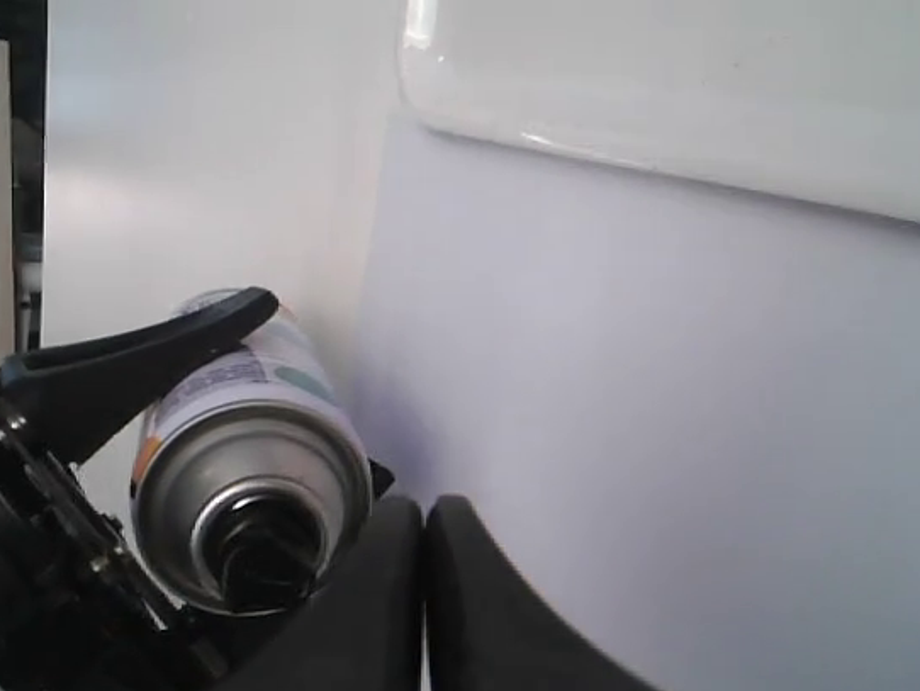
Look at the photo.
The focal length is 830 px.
- How far ahead of the fingertips is the spray can, measured along the gripper's pointing direction (cm)?
- 8 centimeters from the fingertips.
- Is the spray can located at the right of the gripper, in this picture?
- No.
